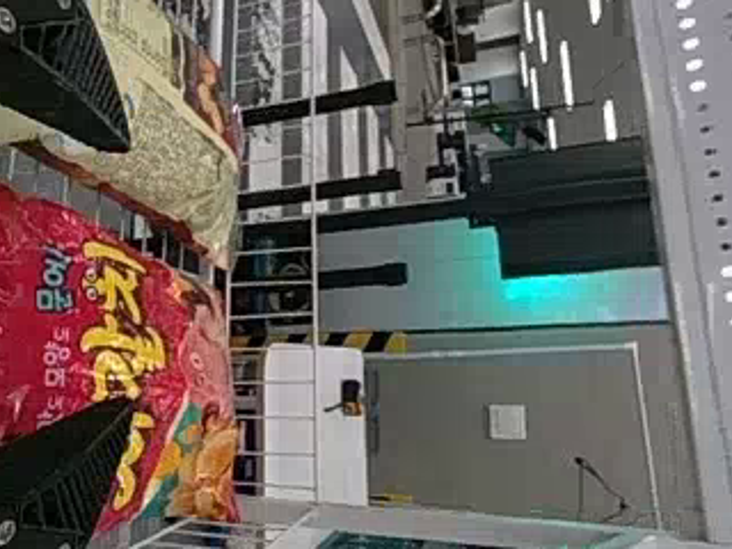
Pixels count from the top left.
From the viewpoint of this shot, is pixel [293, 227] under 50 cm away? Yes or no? No.
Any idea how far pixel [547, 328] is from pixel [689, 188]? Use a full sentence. Measured in 3D, the distance from pixel [547, 328] to pixel [689, 188] is 169 cm.
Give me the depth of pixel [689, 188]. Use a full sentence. Pixel [689, 188] sits 34 cm from the camera.
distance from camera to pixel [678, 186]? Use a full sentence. Pixel [678, 186] sits 34 cm from the camera.
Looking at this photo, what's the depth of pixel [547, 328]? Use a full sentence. The distance from the camera to pixel [547, 328] is 194 cm.
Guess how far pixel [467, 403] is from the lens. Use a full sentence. The camera sees pixel [467, 403] at a depth of 193 cm.
